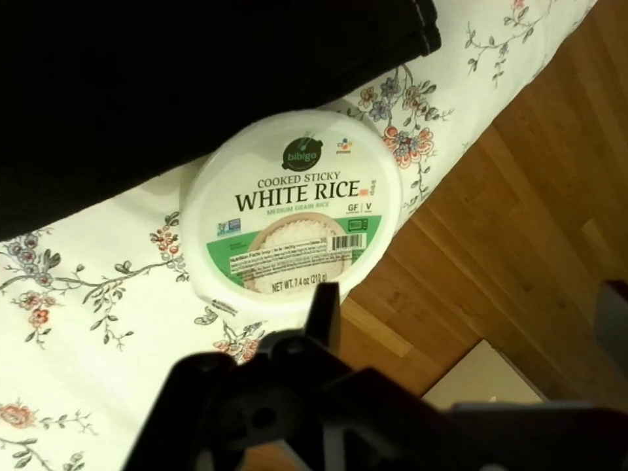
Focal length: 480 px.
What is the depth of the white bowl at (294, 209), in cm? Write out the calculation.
Real size ≈ 13.4 cm
Edge pixels: (182, 245), (400, 179)
Size in pixels = √((400 − 182)² + (245 − 179)²) = 228 px
Distance from the camera = focal length × real size / size in pixels = 480 × 13.4 / 228 = 28.2 cm
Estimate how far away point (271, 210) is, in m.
0.278
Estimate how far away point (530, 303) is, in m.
1.717
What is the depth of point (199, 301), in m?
0.307
